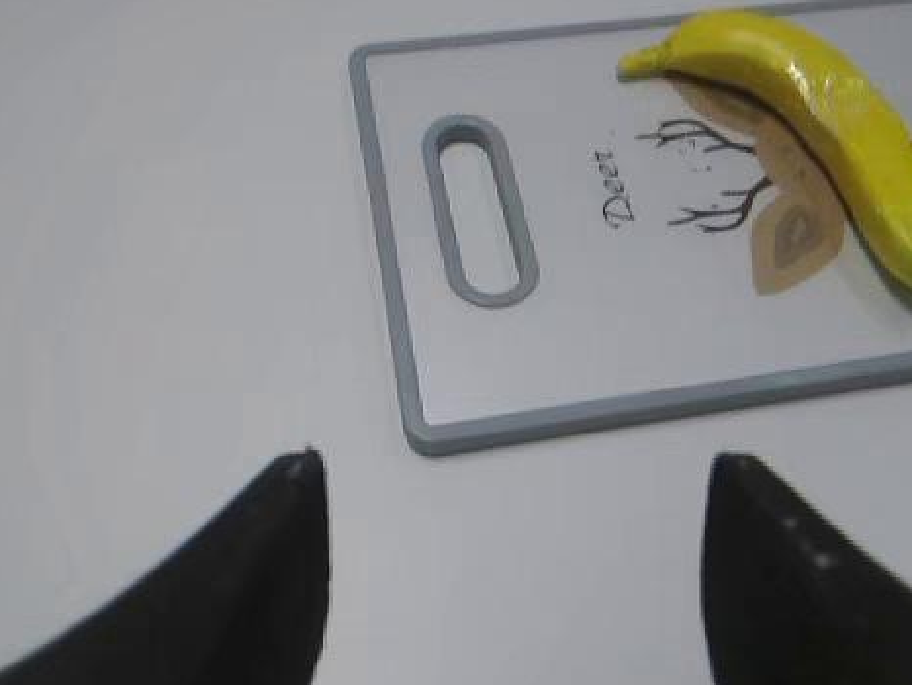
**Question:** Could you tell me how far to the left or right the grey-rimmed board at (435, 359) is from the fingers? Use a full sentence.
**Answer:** In the left-right direction, the grey-rimmed board at (435, 359) is displaced from the claw by 2.9 centimetres to the left.

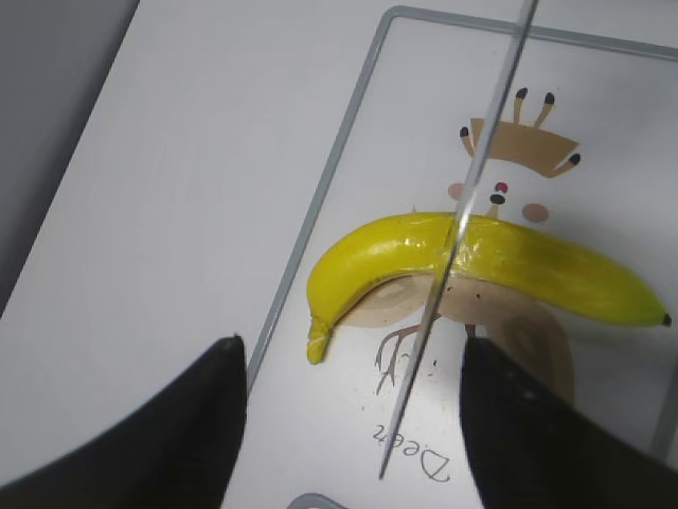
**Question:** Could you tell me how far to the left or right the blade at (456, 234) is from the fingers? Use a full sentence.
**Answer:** In the left-right direction, the blade at (456, 234) is displaced from the claw by 5.7 centimetres to the right.

